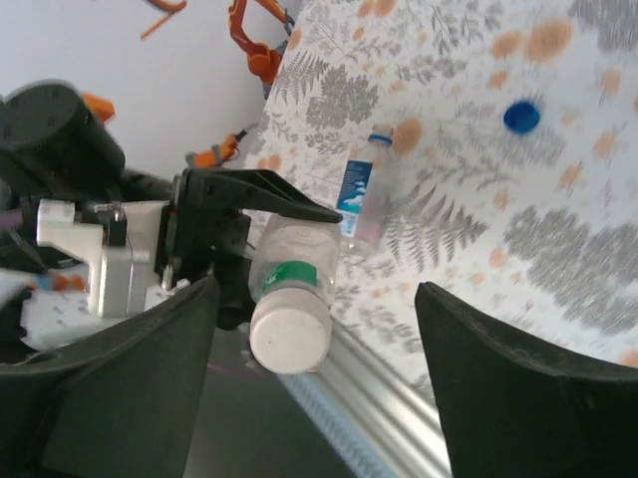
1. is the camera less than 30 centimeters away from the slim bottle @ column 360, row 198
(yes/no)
no
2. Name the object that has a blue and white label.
A bottle.
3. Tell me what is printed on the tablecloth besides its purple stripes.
No purple stripes; leaves and orange spots.
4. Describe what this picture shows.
A black robotic gripper holds a bottle near the edge of a table with a patterned cover, where another bottle and a small blue round object also sit.
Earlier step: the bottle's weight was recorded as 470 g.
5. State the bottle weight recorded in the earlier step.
The recorded bottle weight was 470 g.
